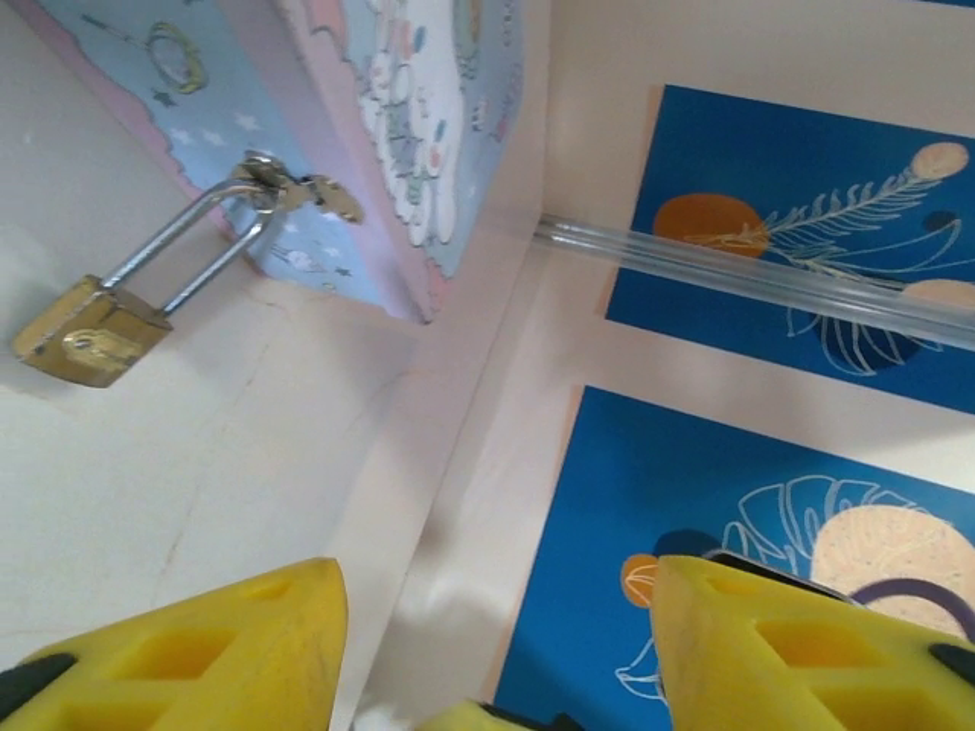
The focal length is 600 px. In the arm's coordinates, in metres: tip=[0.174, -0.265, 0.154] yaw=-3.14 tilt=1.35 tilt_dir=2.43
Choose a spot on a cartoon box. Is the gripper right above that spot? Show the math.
Cartoon box: at (442, 107)
Going straight down, the gripper lands: left of the image
Gap right in the image ~ 0.133 m
Gap up in the image ~ -0.040 m
Image right, in the arm's axes = (cos(yaw), sin(yaw)) = (cos(-3.14), sin(-3.14)) = (-1.000, -0.002)
Image up, in the arm's axes = (-sin(yaw), cos(yaw)) = (0.002, -1.000)
Move = gap right * image right + gap up * image up = 0.133 * (-1.000, -0.002) + (-0.040) * (0.002, -1.000) = (-0.133, 0.040) m
Goal = tip + move = (0.174, -0.265) + (-0.133, 0.040) = (0.041, -0.225) m
Distance to move = sqrt((-0.133)**2 + 0.040**2) = 0.139 m
Lined up (within 0.02 m)? 0.139 >= 0.02, so no
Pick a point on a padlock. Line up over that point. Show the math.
Padlock: at (95, 335)
Going straight down, the gripper lands: left of the image
Gap right in the image ~ 0.029 m
Gap up in the image ~ -0.035 m
Image right, in the arm's axes = (cos(yaw), sin(yaw)) = (cos(-3.14), sin(-3.14)) = (-1.000, -0.002)
Image up, in the arm's axes = (-sin(yaw), cos(yaw)) = (0.002, -1.000)
Move = gap right * image right + gap up * image up = 0.029 * (-1.000, -0.002) + (-0.035) * (0.002, -1.000) = (-0.029, 0.035) m
Goal = tip + move = (0.174, -0.265) + (-0.029, 0.035) = (0.145, -0.230) m
Distance to move = sqrt((-0.029)**2 + 0.035**2) = 0.045 m
Already lined up (within 0.02 m)? 0.045 >= 0.02, so no
